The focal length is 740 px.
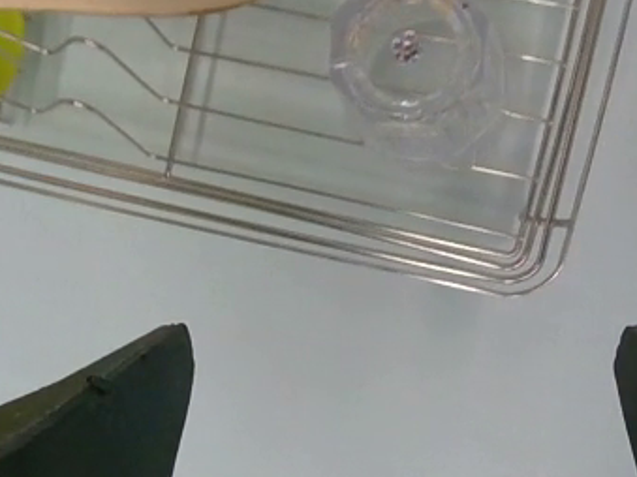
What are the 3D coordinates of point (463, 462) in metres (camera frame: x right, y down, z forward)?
(0.080, 0.124, 0.395)

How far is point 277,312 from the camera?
42.2cm

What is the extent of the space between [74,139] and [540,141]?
0.270m

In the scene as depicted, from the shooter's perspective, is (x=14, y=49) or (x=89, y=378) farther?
(x=14, y=49)

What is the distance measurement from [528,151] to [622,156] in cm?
4.9

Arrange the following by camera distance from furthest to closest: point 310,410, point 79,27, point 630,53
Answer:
point 79,27
point 310,410
point 630,53

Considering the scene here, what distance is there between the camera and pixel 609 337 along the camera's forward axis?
37.4 centimetres

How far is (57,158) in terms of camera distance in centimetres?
45.8

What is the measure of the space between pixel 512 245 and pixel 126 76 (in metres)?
0.242

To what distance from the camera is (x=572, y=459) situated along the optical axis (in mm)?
380

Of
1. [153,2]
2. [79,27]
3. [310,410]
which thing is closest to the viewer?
[153,2]

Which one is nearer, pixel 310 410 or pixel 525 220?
pixel 525 220

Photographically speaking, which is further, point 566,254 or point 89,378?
point 566,254

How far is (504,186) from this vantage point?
0.388m

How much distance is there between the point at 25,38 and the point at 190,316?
0.193m

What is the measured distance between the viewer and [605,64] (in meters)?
0.374

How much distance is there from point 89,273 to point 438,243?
20.8 cm

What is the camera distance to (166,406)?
0.455ft

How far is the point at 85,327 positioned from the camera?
45.4cm

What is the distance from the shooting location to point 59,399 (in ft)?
0.358

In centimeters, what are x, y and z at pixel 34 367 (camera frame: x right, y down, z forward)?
(-17.0, 7.8, 46.3)

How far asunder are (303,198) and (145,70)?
0.120 m

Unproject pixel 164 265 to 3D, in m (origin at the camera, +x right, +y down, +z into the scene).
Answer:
(-0.088, 0.016, 0.440)
